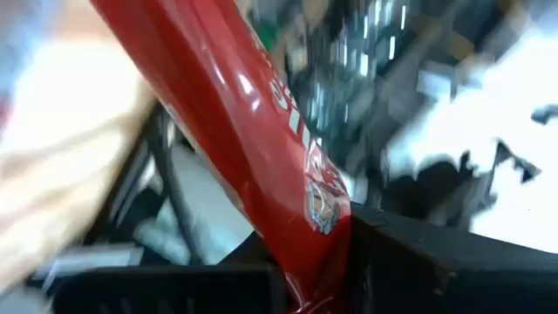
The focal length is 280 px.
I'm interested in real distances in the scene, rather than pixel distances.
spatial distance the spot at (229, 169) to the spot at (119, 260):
613 mm
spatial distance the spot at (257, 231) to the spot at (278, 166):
17 mm
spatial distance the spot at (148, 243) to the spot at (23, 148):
375 mm
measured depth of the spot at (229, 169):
69 mm
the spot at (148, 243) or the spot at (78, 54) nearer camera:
the spot at (78, 54)
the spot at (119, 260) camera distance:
559 mm
